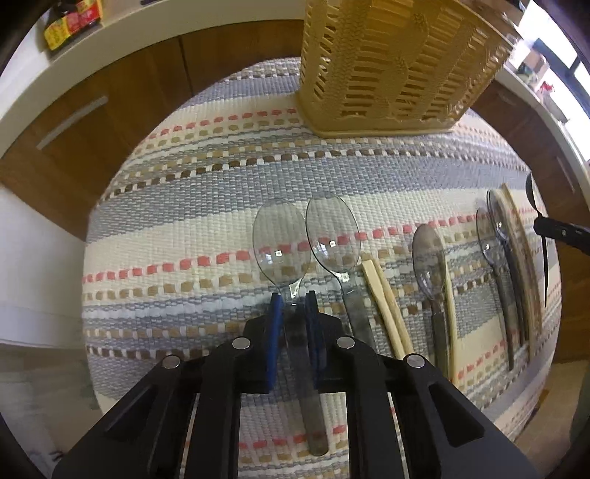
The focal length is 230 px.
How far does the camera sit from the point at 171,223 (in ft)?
0.462

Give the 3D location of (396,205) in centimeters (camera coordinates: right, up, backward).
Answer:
(7.7, 3.0, -15.9)

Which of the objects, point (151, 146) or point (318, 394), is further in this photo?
point (151, 146)

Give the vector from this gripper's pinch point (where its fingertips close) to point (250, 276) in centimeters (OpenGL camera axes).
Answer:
(-2.7, 1.5, -0.5)

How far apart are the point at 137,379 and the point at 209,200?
13.9 cm

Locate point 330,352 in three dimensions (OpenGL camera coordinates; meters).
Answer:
(0.013, -0.041, -0.079)

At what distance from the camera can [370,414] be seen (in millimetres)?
46

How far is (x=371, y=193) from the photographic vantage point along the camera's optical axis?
0.523 feet

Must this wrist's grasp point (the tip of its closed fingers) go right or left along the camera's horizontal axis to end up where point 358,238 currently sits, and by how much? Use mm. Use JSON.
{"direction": "right", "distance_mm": 42}

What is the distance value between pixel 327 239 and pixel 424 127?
0.162 metres

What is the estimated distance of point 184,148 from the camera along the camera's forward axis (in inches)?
6.30

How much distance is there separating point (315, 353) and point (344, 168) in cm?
13.4

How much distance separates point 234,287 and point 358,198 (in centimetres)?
10.5

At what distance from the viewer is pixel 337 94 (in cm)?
13.1

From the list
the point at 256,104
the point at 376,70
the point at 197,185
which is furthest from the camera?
the point at 256,104

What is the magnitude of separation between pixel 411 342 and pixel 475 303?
0.075 meters

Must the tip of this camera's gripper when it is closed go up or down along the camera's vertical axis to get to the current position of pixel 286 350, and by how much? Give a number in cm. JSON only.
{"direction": "down", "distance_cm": 2.8}

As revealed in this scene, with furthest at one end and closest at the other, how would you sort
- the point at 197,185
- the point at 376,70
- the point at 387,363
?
the point at 197,185
the point at 376,70
the point at 387,363

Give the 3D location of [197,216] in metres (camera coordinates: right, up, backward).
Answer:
(-0.066, 0.019, -0.144)

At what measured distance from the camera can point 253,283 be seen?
13.4 centimetres

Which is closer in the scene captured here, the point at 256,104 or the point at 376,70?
the point at 376,70

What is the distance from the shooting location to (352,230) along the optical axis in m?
0.148

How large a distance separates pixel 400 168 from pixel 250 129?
0.427 ft

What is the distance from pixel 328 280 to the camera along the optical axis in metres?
0.138

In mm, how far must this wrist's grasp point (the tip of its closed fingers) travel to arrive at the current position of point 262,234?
48

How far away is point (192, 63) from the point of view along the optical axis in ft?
0.600

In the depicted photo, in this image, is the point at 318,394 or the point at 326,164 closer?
the point at 318,394
